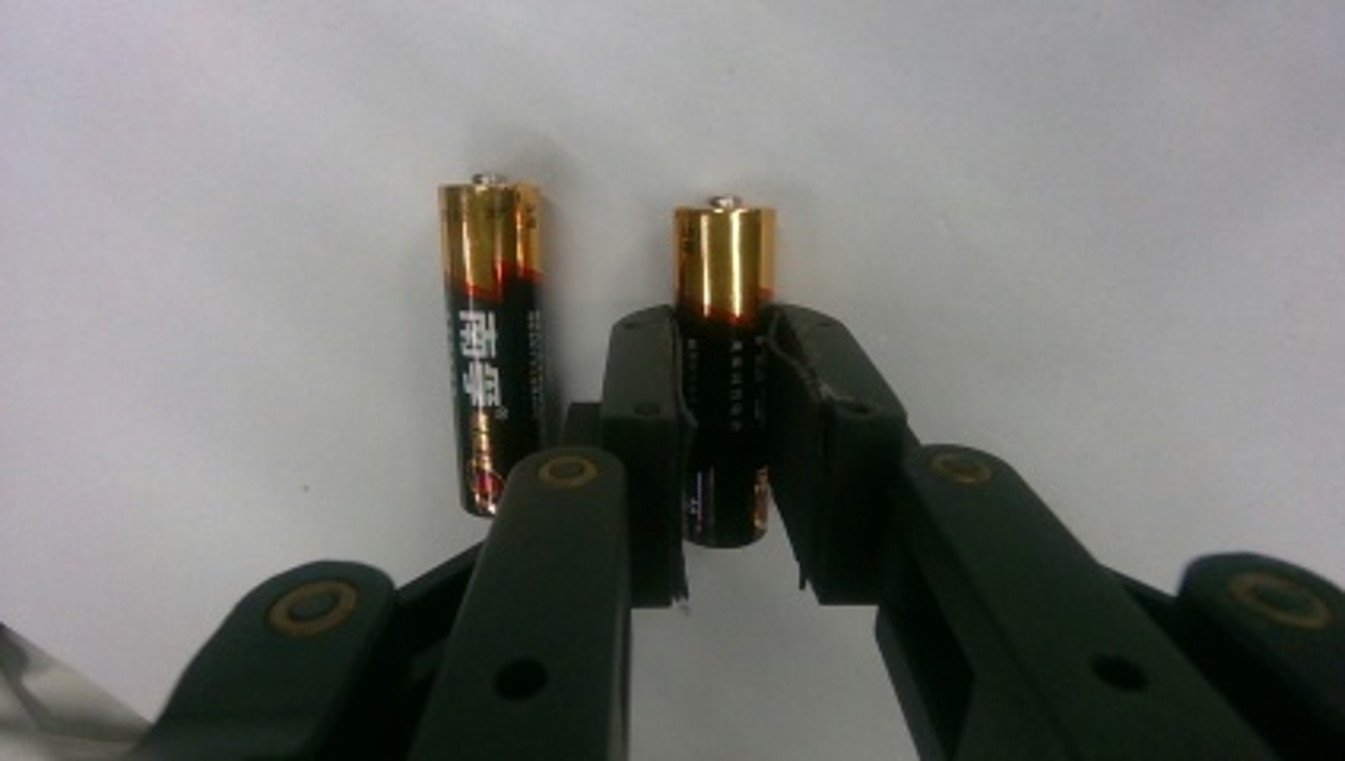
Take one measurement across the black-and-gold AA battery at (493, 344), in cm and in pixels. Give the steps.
Physical size ≈ 1.3 cm
Endpoints: (452, 347), (541, 342)
Size in pixels = √((541 - 452)² + (347 - 342)²) = 89 px
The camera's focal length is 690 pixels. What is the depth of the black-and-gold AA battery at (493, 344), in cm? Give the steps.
Depth = focal length × physical size / size in pixels = 690 × 1.3 / 89 = 10.1 cm
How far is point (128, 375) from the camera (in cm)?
11.9
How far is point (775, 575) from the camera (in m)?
0.117
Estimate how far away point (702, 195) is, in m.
0.102
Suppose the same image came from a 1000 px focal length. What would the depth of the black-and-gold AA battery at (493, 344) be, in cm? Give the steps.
Depth = focal length × physical size / size in pixels = 1000 × 1.3 / 89 = 14.6 cm
